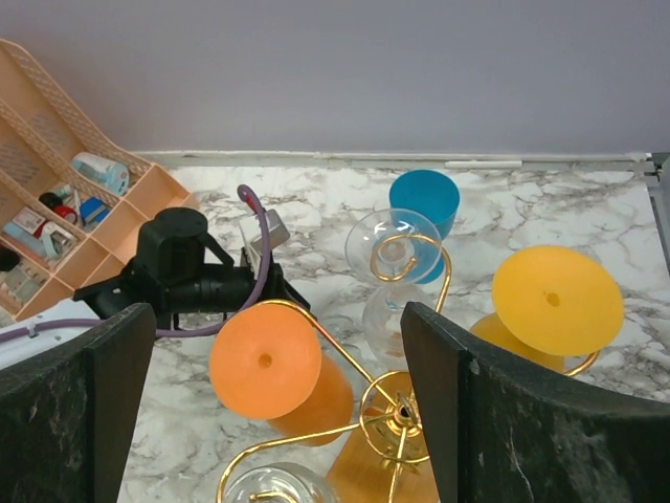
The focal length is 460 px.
The spot at pixel (125, 28) has a depth from the camera of 66.1 cm.
The distance of the spot at pixel (304, 275) from the spot at pixel (172, 23) is about 42.2 cm.
Along the camera's viewing axis, the spot at pixel (37, 140) is 76.1 cm out.
The spot at pixel (172, 23) has a depth from the camera of 64.8 cm.
